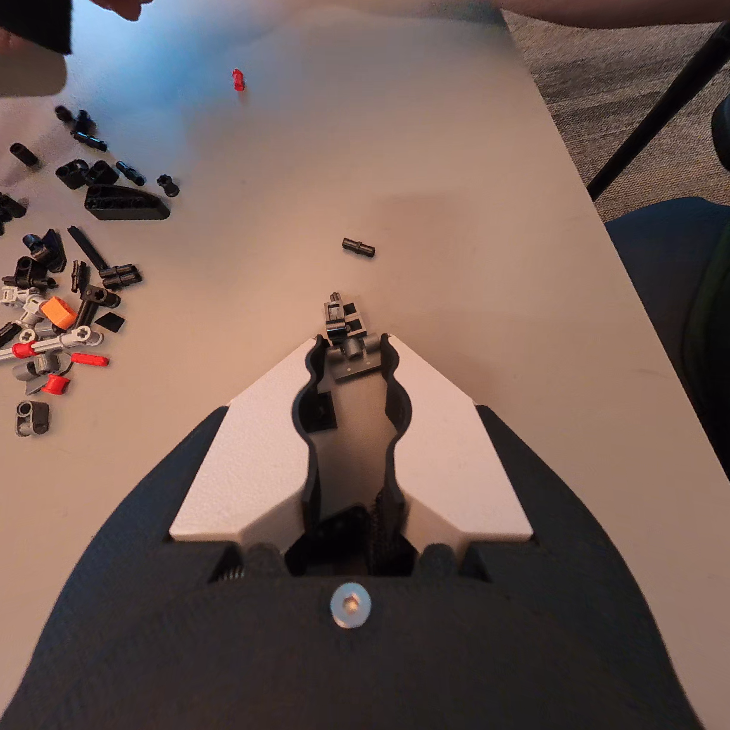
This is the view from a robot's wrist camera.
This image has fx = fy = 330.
Okay, the spot at pixel 242,476 versus the spot at pixel 128,485: which one's closer to the camera?
The spot at pixel 242,476.

Okay, the spot at pixel 707,505 versus the spot at pixel 318,498: which one's closer to the camera?
The spot at pixel 318,498.

Okay, the spot at pixel 372,293 versus the spot at pixel 644,42: which one's closer to the camera?
The spot at pixel 372,293.

Okay, the spot at pixel 380,73 versus the tiny grey-and-black subassembly seen at 345,336: which one's closer to the camera?
The tiny grey-and-black subassembly seen at 345,336.

Straight-line distance, the spot at pixel 372,293 to the spot at pixel 644,42?
175.0 cm.

